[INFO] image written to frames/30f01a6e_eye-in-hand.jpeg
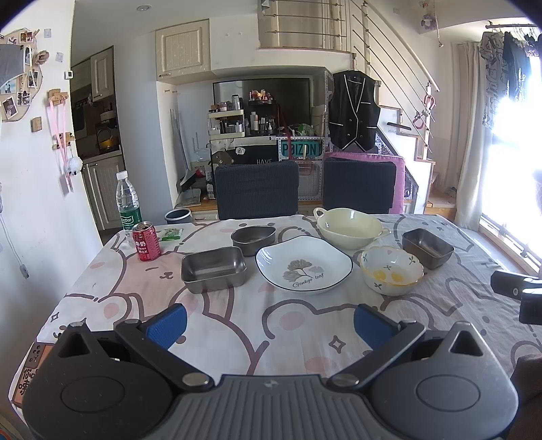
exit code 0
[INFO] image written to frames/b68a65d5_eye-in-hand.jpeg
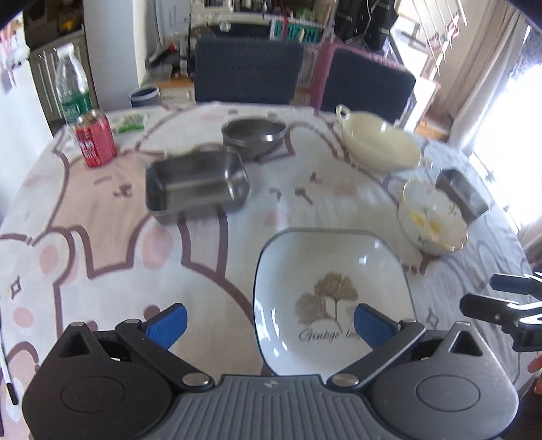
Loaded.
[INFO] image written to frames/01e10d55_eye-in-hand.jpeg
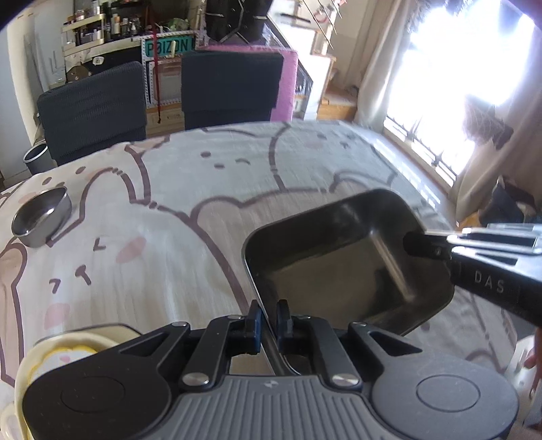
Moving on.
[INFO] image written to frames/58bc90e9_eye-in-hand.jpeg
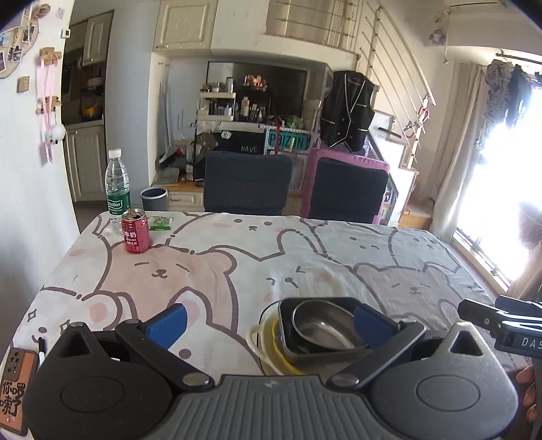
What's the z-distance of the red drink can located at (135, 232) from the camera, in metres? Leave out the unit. 0.5
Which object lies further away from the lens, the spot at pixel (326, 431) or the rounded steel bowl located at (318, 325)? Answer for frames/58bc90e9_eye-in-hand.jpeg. rounded steel bowl located at (318, 325)
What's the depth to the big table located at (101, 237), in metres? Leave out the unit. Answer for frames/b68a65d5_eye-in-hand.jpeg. 0.3
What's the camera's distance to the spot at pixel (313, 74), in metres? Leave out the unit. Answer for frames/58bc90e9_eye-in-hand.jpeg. 2.0
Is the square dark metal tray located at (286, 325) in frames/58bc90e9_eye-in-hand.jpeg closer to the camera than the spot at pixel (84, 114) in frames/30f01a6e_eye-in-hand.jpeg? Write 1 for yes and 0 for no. 1
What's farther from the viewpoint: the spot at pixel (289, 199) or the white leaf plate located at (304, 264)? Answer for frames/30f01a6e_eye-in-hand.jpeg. spot at pixel (289, 199)
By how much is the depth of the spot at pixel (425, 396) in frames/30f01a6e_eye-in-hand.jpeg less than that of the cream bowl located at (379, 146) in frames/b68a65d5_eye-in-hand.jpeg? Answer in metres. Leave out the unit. 0.5
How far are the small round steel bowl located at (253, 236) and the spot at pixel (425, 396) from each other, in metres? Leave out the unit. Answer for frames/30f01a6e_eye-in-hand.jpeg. 0.6
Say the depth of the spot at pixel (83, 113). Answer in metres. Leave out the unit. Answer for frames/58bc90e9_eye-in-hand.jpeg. 1.6
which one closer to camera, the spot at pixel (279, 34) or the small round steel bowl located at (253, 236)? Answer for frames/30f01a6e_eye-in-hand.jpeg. small round steel bowl located at (253, 236)
